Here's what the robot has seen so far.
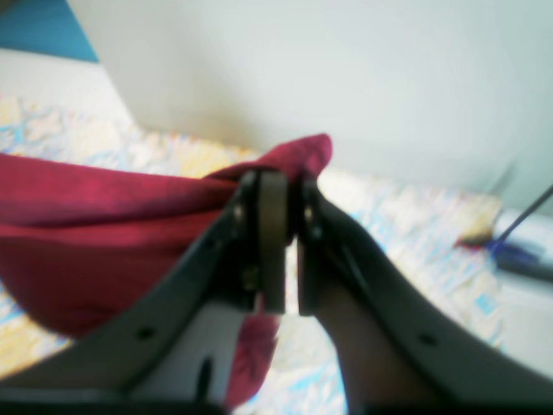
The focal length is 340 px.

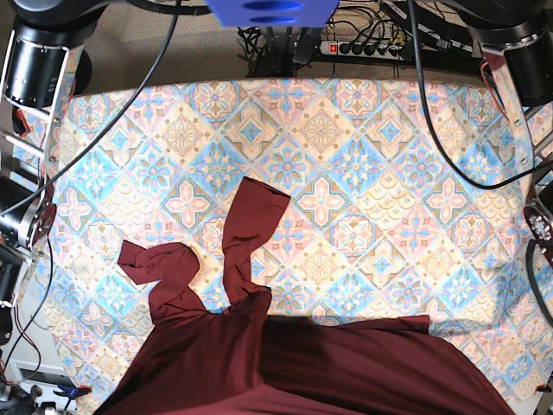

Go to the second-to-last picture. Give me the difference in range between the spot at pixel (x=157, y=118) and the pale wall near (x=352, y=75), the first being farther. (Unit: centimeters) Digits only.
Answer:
21
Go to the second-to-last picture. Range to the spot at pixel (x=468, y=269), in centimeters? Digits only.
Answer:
50
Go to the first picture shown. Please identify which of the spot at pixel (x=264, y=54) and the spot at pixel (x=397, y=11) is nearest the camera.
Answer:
spot at pixel (x=397, y=11)
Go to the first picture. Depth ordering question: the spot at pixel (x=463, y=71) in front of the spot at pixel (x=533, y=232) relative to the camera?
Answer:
Yes
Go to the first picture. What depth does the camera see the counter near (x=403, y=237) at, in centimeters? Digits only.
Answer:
53
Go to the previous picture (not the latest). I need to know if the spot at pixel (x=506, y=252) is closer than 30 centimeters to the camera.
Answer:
No
